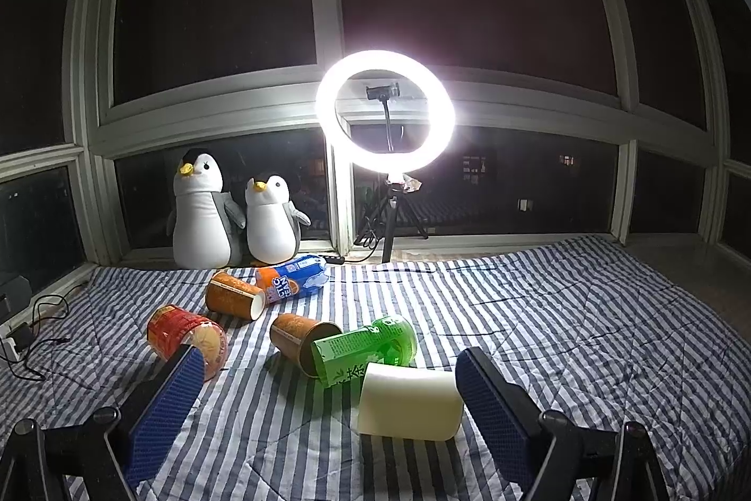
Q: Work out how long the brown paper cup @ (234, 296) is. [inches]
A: It comes to about 4.1 inches.
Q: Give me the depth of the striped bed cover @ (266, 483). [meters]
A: It's 0.255 meters away.
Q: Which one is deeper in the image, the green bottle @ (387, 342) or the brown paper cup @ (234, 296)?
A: The farther one is the brown paper cup.
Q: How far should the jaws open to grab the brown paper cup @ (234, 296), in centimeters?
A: Maybe 6.1 centimeters.
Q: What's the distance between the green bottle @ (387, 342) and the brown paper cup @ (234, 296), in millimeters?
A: Estimated: 270 millimeters.
